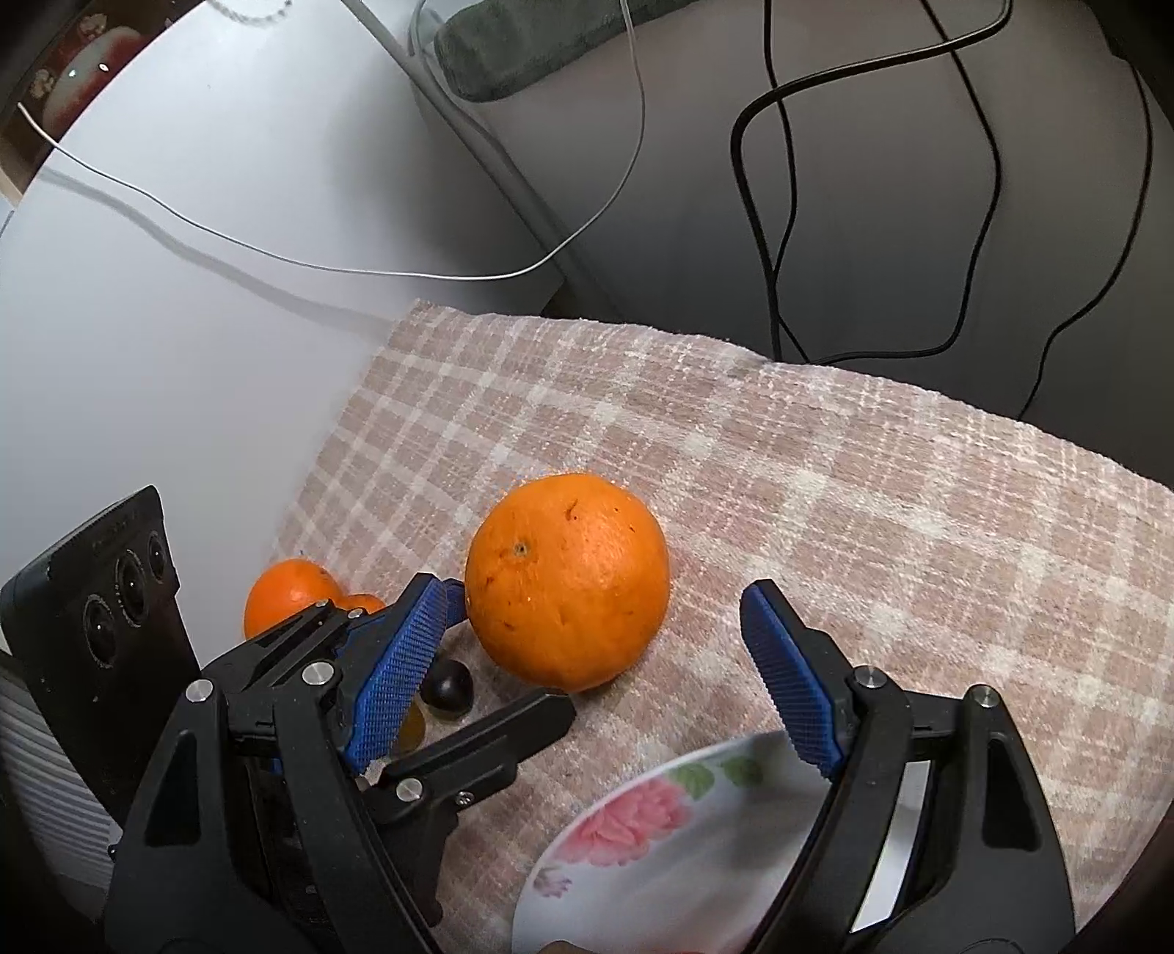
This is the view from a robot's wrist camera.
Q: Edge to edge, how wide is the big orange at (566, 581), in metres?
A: About 0.066 metres, judging by the image.
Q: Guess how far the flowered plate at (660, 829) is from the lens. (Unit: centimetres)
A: Roughly 10.1 centimetres from the viewpoint.
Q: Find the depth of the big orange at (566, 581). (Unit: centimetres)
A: Approximately 12.2 centimetres.
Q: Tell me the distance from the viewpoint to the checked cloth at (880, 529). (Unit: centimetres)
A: The camera is 13.3 centimetres from the checked cloth at (880, 529).
